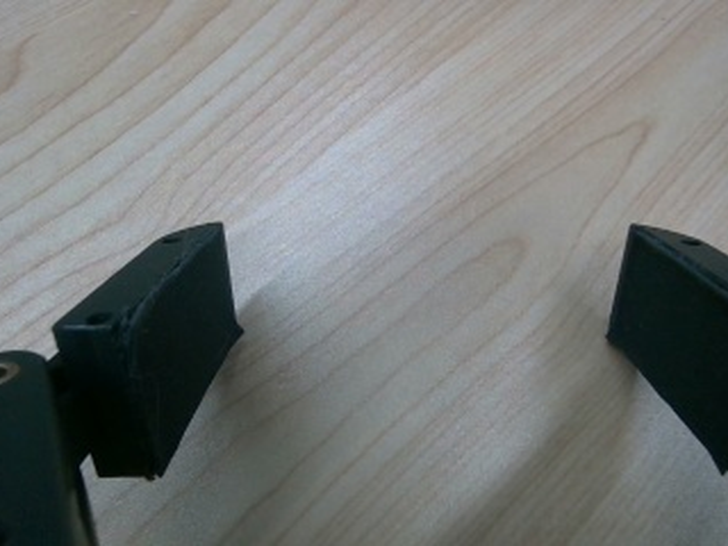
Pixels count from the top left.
**Question:** does the camera sit more than 23 cm from point (474, 335)
**Answer:** no

**Question:** Estimate depth: point (567, 126). Measure in cm.
**Answer:** 12.0 cm

**Question:** Range to point (14, 98), in cm?
**Answer:** 12.7 cm

